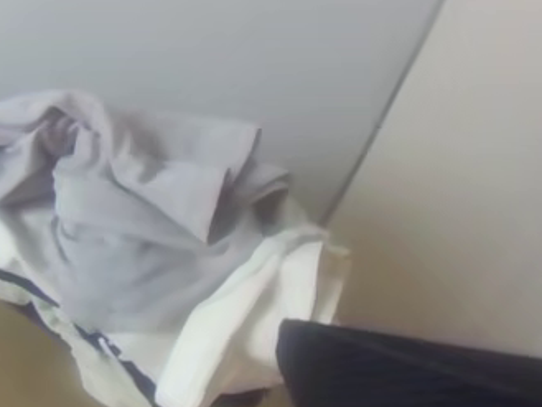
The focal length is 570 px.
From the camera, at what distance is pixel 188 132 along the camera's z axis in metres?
0.420

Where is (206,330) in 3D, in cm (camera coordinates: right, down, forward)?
(-3.7, 7.6, 33.3)

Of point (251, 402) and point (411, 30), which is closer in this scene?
point (251, 402)

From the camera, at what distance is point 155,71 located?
0.697m

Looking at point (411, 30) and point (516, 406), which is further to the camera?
point (411, 30)

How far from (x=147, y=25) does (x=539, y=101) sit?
2.296ft

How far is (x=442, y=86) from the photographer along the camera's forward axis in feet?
2.747

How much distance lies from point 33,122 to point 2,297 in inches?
6.41

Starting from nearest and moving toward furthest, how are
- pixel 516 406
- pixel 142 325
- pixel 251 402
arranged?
pixel 516 406
pixel 142 325
pixel 251 402

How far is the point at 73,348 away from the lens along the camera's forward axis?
402 millimetres

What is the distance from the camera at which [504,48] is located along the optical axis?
0.834m

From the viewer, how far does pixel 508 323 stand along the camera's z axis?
4.519ft

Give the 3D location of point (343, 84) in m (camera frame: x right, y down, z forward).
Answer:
(0.110, -0.168, 0.809)

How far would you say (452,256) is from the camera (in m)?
1.094

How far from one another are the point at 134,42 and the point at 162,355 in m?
0.448

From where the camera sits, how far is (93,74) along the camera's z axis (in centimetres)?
66.8

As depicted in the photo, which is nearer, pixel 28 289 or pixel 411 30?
pixel 28 289

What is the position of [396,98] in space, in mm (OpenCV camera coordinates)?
(196, -156, 844)

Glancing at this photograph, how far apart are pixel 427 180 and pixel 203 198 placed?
2.227 ft

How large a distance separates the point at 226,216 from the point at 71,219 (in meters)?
0.095

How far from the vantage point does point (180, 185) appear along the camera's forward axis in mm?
341

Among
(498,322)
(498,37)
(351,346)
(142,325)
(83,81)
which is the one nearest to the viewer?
(351,346)

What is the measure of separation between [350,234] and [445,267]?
286 mm
